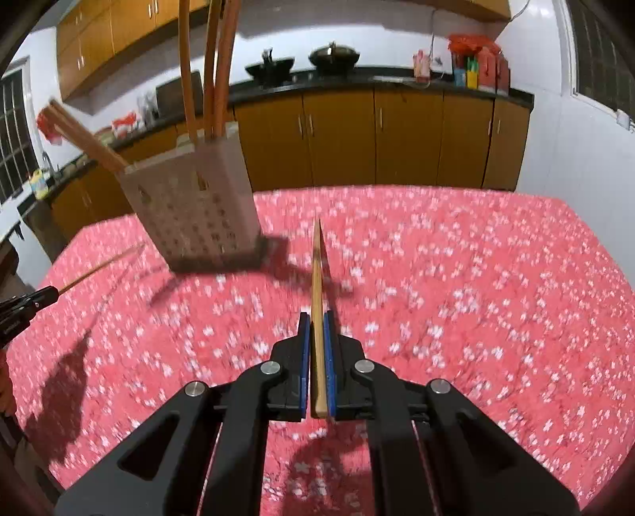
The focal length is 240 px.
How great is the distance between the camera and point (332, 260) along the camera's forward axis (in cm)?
26.4

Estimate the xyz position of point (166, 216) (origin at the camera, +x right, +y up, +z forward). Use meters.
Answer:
(-0.157, 0.043, 0.217)

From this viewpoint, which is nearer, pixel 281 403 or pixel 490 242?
pixel 281 403

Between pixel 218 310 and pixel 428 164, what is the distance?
4.925 feet

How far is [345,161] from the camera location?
1344 millimetres

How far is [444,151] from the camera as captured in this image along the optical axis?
1.263 metres

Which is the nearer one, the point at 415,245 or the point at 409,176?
the point at 415,245

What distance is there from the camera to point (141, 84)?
1.278m

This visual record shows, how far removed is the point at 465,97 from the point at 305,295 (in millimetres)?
1535

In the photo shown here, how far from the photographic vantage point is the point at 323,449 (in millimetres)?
128

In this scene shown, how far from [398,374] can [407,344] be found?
2.8 cm

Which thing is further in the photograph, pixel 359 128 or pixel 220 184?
pixel 359 128

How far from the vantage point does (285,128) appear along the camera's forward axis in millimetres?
1206

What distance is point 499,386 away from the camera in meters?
0.134

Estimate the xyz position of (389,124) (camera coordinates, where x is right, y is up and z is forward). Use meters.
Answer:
(0.403, 0.743, 1.184)

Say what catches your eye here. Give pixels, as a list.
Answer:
- dark counter (397, 77)
- white wall (576, 159)

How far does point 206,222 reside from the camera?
0.738ft

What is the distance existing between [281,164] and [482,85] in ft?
5.075
